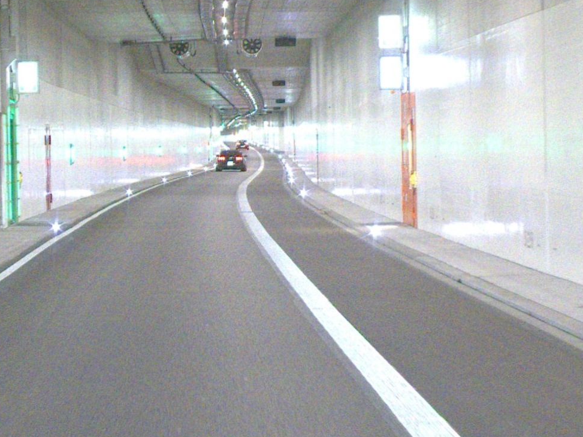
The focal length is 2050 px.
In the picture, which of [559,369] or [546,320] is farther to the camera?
[546,320]

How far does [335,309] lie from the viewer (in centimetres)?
2045

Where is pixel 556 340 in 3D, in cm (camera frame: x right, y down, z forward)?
(223, 102, 1749)

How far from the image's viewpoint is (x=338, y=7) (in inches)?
1948

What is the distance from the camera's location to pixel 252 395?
43.6 feet

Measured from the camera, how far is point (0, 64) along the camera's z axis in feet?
113

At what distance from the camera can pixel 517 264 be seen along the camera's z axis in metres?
27.2

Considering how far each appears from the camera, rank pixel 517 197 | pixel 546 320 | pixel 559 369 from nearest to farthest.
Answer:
pixel 559 369, pixel 546 320, pixel 517 197

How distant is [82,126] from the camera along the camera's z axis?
53294 mm

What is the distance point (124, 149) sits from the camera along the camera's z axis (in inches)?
2776

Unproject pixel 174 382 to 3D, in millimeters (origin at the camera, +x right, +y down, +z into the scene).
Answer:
(-788, 1094, 13772)

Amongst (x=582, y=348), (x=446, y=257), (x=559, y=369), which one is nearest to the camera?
(x=559, y=369)

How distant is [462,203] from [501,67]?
4.71m

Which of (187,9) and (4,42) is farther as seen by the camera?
(187,9)

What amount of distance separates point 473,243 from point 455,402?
18536 millimetres

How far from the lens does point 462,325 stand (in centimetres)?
1888

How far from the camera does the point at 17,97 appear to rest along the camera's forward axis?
37.1 meters

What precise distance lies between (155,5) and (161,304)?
90.1ft

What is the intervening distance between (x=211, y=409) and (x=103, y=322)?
6258 millimetres

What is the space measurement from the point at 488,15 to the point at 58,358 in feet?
49.8

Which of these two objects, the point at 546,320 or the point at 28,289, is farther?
the point at 28,289

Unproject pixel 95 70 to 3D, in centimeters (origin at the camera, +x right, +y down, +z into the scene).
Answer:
(-564, -422, 5885)

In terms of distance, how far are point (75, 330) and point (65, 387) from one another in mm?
4335
